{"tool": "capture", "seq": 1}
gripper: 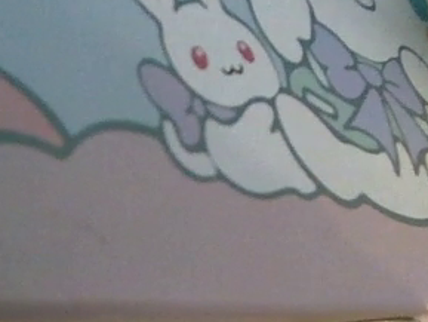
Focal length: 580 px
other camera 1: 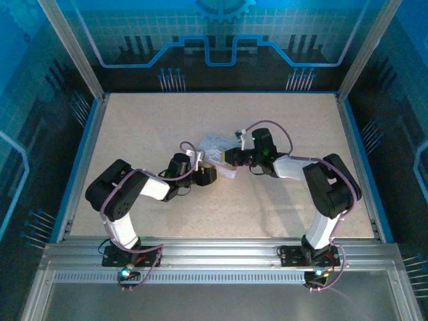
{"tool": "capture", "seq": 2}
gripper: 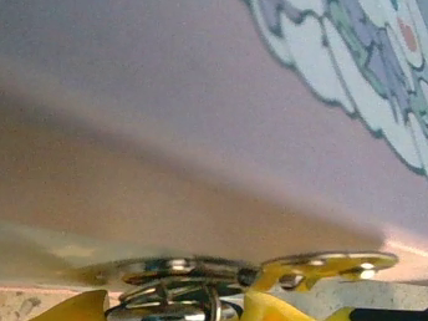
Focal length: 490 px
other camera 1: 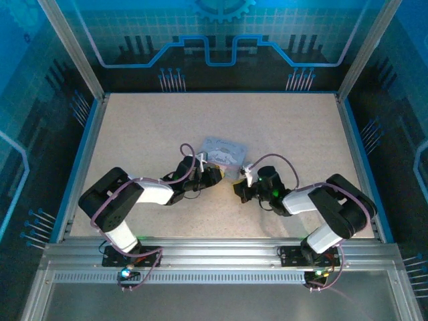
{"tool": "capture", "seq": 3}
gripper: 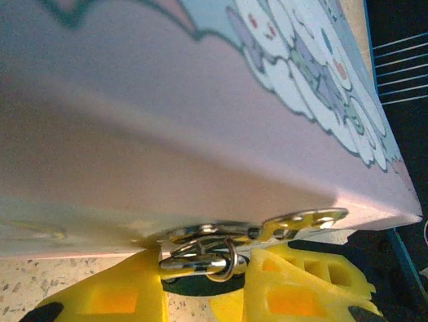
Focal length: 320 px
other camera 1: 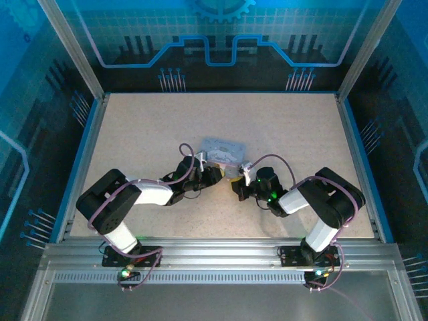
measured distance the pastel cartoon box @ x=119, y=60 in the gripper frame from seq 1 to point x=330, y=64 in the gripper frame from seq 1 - 29 mm.
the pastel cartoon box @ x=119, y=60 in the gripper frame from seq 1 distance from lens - 45 mm.
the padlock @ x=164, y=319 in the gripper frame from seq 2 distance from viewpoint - 80 mm.
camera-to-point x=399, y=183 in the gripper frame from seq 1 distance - 66 mm.
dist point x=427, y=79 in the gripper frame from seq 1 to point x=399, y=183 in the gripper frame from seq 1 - 21 mm.
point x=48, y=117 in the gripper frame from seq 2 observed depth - 32 mm.
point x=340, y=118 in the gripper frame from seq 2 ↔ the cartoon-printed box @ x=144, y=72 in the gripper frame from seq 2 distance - 34 mm.
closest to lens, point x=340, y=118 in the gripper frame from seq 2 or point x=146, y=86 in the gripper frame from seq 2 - Point x=146, y=86 in the gripper frame from seq 2.
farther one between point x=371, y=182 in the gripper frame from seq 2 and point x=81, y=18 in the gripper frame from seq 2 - Point x=371, y=182 in the gripper frame from seq 2.
